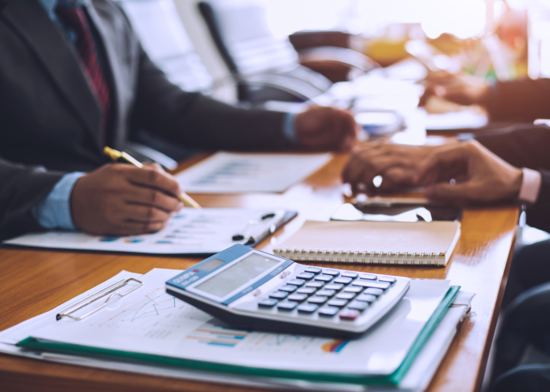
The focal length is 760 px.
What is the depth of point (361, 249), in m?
0.71
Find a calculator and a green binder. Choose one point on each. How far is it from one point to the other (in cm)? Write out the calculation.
Calculator: pixel (286, 294), depth ≈ 57.8 cm
Green binder: pixel (251, 372), depth ≈ 52.6 cm
Difference in the image plane ≈ 5.4 cm
Depth difference = 57.8 - 52.6 = 5.2 cm
Total distance = sqrt(difference in the image plane^2 + depth difference^2) = sqrt(5.4^2 + 5.2^2) = 7.5 cm
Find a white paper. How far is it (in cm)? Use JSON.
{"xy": [245, 348], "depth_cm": 54.8}
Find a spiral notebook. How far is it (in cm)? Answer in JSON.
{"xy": [374, 242], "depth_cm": 72.7}
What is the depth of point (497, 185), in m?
0.85
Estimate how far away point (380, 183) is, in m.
0.96
